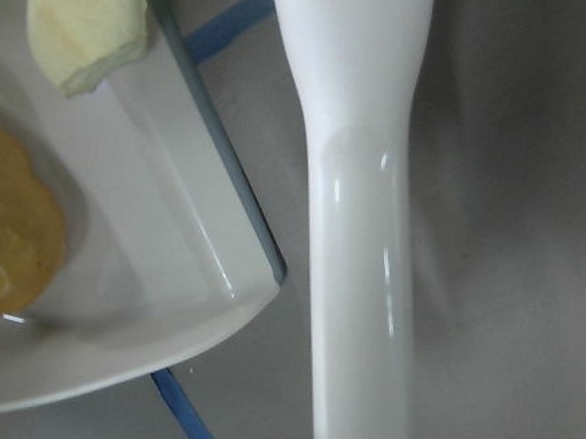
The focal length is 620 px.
Distance of the spot at pixel [419, 184] from the lens?
[1] 0.130 meters [2] 0.204 meters [3] 0.501 meters [4] 0.320 meters
2
Range to the spot at pixel [268, 7]?
[1] 0.200 meters [2] 0.923 meters [3] 0.430 meters [4] 0.093 meters
1
Tell me how far into the scene the spot at pixel [92, 218] sits, measured from the camera.
[1] 1.064 meters [2] 0.501 meters [3] 2.259 meters [4] 0.236 meters
4
How much distance separates the camera from the spot at pixel [253, 143]?
[1] 0.460 meters [2] 0.214 meters [3] 0.099 meters
2
Tell me the distance between the spot at pixel [455, 36] and the spot at pixel [514, 291].
[1] 0.158 meters [2] 0.085 meters
2
So how far is the spot at pixel [419, 184] from the spot at pixel [92, 218]?
[1] 0.063 meters [2] 0.122 meters
2
Give me the range from the camera to the spot at pixel [455, 36].
[1] 0.115 meters [2] 0.309 meters [3] 0.189 meters
3
